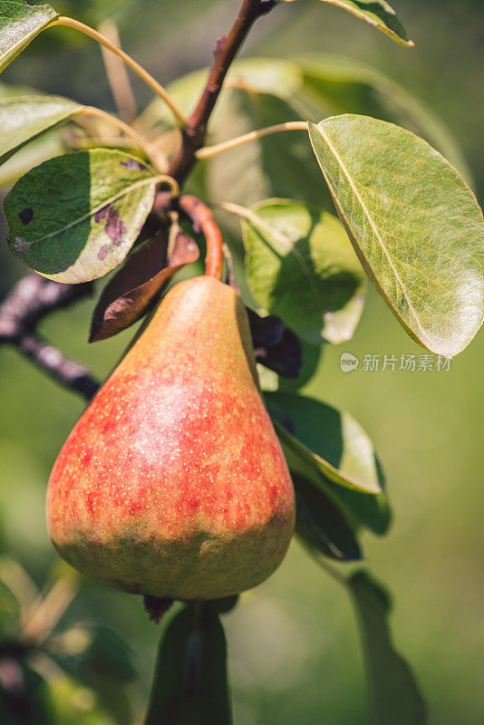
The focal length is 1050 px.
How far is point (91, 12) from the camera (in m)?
0.478
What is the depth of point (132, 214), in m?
0.316
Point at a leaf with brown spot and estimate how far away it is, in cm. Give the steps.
Location: (140, 283)
Edges: (89, 339), (186, 234)
Span in pixels = sqrt((186 - 89)^2 + (339 - 234)^2) = 143 px
Real span ≈ 4.4 cm
Distance from the camera = focal length * real span / span in pixels = 1050 * 4.4 / 143 = 32.3 cm
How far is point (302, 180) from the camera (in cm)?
41.7
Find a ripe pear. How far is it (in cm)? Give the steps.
Location: (178, 461)
Edges: (153, 594), (208, 276)
Span in pixels = sqrt((208 - 153)^2 + (594 - 276)^2) = 323 px
Real span ≈ 9.0 cm
Distance from the camera = focal length * real span / span in pixels = 1050 * 9.0 / 323 = 29.3 cm
